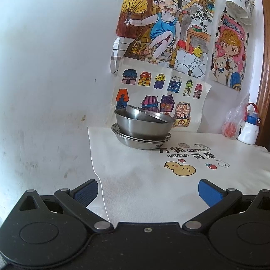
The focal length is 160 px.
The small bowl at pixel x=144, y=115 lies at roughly 14 in from the camera.
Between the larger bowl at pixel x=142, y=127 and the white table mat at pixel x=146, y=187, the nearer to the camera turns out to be the white table mat.
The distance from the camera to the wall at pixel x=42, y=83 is 15 in.
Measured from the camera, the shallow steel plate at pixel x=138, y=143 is 15 in away.
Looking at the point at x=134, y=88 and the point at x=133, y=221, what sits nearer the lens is the point at x=133, y=221.
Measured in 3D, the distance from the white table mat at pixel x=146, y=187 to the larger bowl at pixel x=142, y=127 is 6 in.
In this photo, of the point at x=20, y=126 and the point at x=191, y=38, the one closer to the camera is the point at x=20, y=126.
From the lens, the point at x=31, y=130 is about 17 in away.
